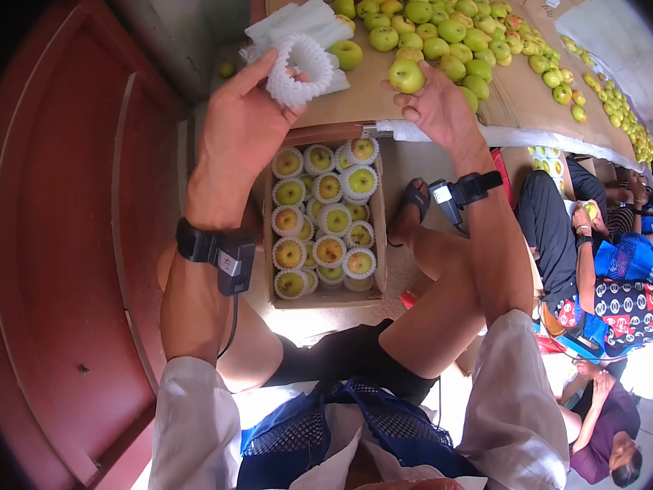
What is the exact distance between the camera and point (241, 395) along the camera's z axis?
36.5 centimetres

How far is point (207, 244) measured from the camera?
8.81 inches

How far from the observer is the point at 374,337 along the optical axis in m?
0.537

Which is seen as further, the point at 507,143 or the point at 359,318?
the point at 359,318

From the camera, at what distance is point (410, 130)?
0.393m

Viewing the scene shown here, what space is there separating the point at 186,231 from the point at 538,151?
105.0cm

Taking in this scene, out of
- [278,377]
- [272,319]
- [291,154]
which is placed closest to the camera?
[278,377]

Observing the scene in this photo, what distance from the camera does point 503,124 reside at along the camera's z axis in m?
0.409

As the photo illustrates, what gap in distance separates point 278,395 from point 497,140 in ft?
2.161

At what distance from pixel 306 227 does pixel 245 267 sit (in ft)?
1.384

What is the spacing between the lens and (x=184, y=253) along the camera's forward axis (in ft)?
0.728

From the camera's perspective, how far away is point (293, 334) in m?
0.773

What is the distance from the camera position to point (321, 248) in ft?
1.961

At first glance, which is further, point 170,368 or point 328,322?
point 328,322

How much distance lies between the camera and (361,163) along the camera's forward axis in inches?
21.98

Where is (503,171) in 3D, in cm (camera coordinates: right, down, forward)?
(65.2, -28.2, 73.0)

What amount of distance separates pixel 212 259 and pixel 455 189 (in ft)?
1.052

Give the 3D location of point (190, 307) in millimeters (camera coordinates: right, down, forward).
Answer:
(-149, 66, 237)

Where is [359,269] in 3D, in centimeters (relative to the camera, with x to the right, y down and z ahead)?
(7.7, 5.8, 58.9)

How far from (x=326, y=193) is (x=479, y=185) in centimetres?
39.3

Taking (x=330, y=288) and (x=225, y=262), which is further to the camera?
(x=330, y=288)

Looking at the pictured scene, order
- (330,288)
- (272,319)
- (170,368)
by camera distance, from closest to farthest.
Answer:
(170,368)
(330,288)
(272,319)

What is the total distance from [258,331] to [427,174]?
76.2cm
